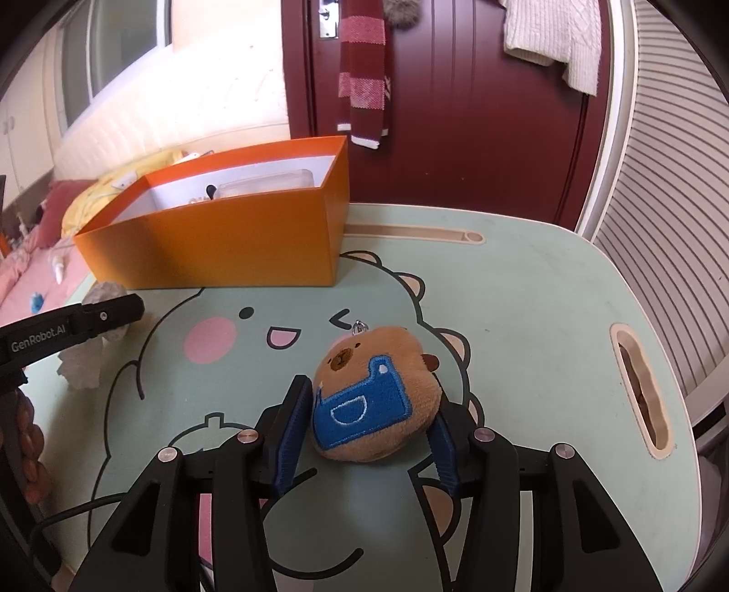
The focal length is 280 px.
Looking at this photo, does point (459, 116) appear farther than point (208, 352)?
Yes

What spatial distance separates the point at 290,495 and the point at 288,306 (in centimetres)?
10.8

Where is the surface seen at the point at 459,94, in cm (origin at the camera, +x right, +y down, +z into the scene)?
(21.7, -49.2, 47.3)

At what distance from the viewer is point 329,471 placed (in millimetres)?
102

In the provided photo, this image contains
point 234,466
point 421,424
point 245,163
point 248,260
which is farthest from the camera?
point 245,163

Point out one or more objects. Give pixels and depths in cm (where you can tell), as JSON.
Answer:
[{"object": "brown plush bear", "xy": [375, 401], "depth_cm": 8.9}, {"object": "slot handle", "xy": [640, 387]}, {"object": "dark red door", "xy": [455, 114], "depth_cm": 51.2}, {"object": "striped scarf", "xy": [364, 77], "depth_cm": 41.9}]

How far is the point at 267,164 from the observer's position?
0.227 meters

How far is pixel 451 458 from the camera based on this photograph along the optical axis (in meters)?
0.071

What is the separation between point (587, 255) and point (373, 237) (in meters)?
0.205

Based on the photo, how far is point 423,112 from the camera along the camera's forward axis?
0.528m

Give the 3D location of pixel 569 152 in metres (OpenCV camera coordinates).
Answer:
(0.517, -0.395, 0.479)

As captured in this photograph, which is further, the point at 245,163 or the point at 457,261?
the point at 245,163

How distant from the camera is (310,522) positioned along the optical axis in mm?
86

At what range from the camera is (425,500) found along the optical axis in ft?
0.301

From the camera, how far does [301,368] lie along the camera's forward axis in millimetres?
137

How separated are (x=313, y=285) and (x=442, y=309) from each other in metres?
0.082

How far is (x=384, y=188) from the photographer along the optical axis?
69.9 cm

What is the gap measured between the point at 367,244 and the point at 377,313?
0.069 metres
